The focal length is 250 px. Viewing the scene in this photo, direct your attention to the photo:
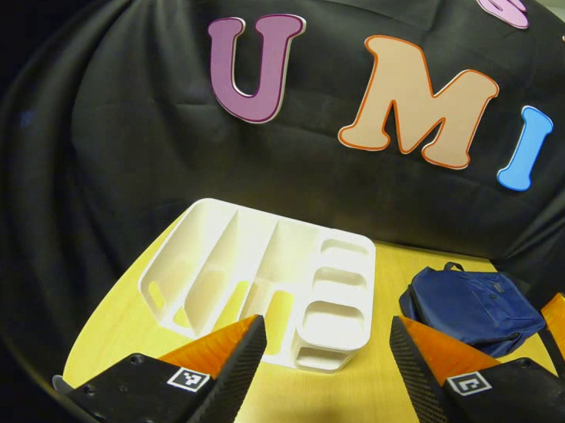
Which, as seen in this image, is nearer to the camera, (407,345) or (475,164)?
(407,345)

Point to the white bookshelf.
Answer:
[260, 282]

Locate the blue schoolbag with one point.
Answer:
(471, 307)

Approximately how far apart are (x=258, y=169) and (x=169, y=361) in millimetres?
603

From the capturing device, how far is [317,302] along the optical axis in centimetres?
33.9

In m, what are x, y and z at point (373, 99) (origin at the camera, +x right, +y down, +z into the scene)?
(0.187, -0.288, 0.468)

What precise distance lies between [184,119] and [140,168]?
0.198 m

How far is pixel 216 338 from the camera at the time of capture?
0.115m

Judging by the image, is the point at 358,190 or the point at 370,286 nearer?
the point at 370,286

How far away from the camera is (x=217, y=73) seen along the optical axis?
505mm

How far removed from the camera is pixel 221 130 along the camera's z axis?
1.991 ft

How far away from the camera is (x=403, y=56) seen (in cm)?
38.8

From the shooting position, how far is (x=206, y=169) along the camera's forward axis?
0.679m

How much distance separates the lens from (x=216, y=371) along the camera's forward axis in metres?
0.082

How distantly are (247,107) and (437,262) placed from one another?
0.820m

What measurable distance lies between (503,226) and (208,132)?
97.6 cm

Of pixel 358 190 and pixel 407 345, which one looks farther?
pixel 358 190

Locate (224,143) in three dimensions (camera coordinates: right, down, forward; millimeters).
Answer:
(-160, -203, 626)

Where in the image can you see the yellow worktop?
(317,408)

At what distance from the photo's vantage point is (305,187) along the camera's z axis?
2.155 ft
